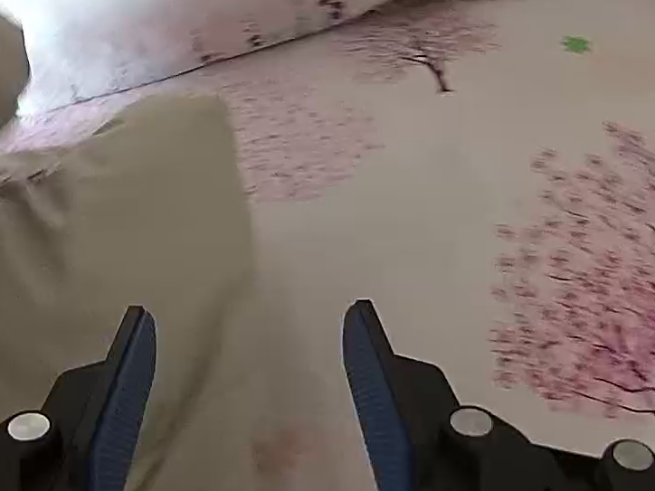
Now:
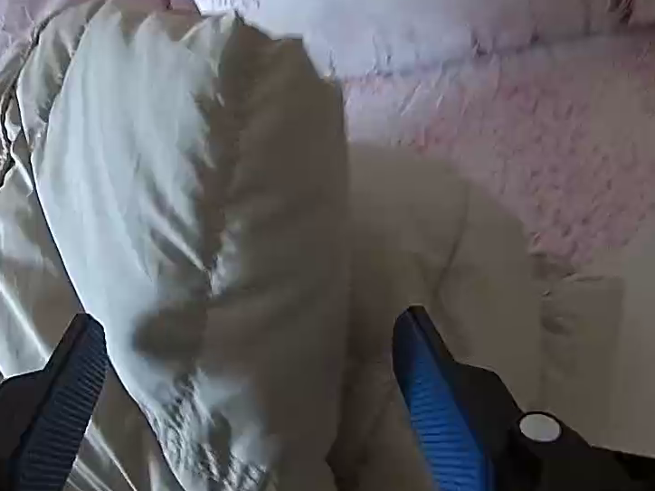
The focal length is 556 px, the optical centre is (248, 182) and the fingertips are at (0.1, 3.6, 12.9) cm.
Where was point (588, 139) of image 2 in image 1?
[305, 110]
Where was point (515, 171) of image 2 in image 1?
[237, 144]
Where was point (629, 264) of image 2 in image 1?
[347, 190]
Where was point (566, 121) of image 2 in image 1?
[284, 100]
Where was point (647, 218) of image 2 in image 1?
[363, 156]
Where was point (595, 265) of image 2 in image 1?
[314, 197]
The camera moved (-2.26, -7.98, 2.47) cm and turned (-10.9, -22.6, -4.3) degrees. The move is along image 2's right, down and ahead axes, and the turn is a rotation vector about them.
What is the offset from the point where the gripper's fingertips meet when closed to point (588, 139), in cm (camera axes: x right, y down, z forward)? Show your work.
In image 1: (305, 110)
Lens distortion: noticeable, but triangulation still works here
Without the rotation = (305, 110) rotated by (10.9, 22.6, 4.3) degrees = (570, -6)
Shift in y = -6 - 139 = -145 px
Pixels from centre = -6 - 182 = -188 px
Depth = (focal length · move down - pixels from centre · move ahead) / shift = (556 · (-7.98) - (-188) · 2.47) / (-145) = (-4436.88 - (-464.36)) / (-145) = -3972.52 / (-145) = 27.4 cm
Right of the camera ≈ 19.4 cm
Down from the camera ≈ -2.4 cm
Offset = (right, down, depth) - fingertips = (19.4, -2.4, 27.4) - (0.1, 3.6, 12.9) = (19.3, -6.0, 14.5) cm
Between the fingers? no
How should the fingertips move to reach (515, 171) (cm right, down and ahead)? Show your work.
In image 1: (237, 144)
Lens distortion: noticeable, but triangulation still works here
Without the rotation = (237, 144) rotated by (10.9, 22.6, 4.3) degrees = (478, 35)
Shift in y = 35 - 171 = -136 px
Pixels from centre = 35 - 182 = -147 px
Depth = (focal length · move down - pixels from centre · move ahead) / shift = (556 · (-7.98) - (-147) · 2.47) / (-136) = (-4436.88 - (-363.09)) / (-136) = -4073.79 / (-136) = 30.0 cm
Right of the camera ≈ 15.7 cm
Down from the camera ≈ -0.6 cm
Offset = (right, down, depth) - fingertips = (15.7, -0.6, 30.0) - (0.1, 3.6, 12.9) = (15.6, -4.2, 17.1) cm
Between the fingers? no
